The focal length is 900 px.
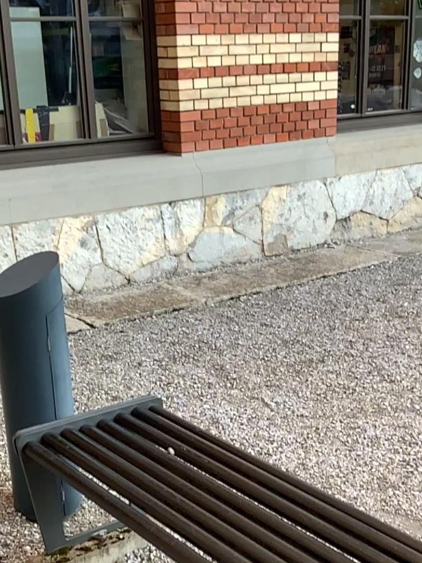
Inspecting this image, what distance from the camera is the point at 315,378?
465 centimetres

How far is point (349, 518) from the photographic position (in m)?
2.26

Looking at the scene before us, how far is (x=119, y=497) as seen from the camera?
243 centimetres

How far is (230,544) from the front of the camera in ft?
7.08

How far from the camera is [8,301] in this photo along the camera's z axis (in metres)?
3.07

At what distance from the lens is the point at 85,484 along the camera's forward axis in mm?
2519

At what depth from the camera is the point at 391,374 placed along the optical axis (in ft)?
15.3
